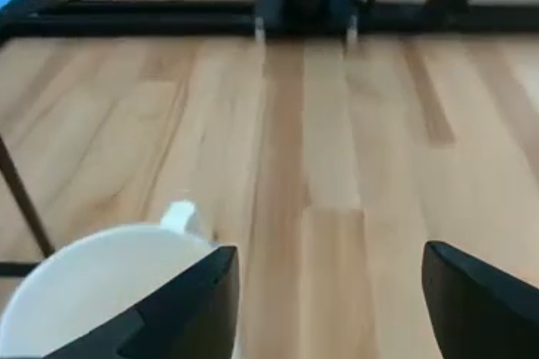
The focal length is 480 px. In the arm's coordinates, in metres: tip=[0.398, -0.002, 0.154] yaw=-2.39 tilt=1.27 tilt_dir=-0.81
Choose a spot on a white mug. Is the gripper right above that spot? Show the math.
White mug: at (109, 270)
Spot straight below the gripper: below the image
Gap right in the image ≈ -0.090 m
Gap up in the image ≈ 0.071 m
Image right, in the arm's axes = (cos(yaw), sin(yaw)) = (cos(-2.39), sin(-2.39)) = (-0.731, -0.683)
Image up, in the arm's axes = (-sin(yaw), cos(yaw)) = (0.683, -0.731)
Move = gap right · image right + gap up · image up = -0.090 · (-0.731, -0.683) + 0.071 · (0.683, -0.731) = (0.114, 0.010) m
New position = tip + move = (0.398, -0.002) + (0.114, 0.010) = (0.512, 0.008) m
Distance to move = √(0.114² + 0.010²) = 0.114 m
Lined up (within 0.02 m)? 0.114 ≥ 0.02, so no
